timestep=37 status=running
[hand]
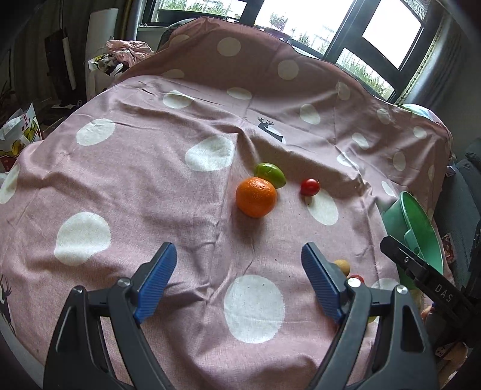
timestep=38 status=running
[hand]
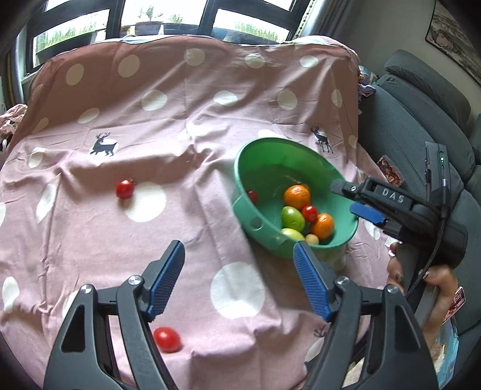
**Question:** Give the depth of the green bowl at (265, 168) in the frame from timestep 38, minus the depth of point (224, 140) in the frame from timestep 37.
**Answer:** 3.6 inches

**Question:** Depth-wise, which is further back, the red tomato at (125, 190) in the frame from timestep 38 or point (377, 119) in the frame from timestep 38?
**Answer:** point (377, 119) in the frame from timestep 38

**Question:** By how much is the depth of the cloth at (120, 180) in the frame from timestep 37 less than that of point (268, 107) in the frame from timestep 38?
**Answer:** 12.8 inches

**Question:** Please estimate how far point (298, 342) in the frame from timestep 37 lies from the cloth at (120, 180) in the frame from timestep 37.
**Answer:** around 10.1 inches

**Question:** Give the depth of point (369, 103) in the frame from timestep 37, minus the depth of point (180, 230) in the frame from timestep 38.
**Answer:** 9.7 inches

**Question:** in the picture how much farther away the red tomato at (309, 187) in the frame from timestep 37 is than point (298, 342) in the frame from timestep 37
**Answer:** around 5.3 inches

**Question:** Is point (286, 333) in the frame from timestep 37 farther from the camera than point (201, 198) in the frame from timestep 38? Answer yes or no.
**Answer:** no

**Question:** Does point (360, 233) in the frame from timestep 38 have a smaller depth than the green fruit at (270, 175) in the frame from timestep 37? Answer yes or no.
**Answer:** no

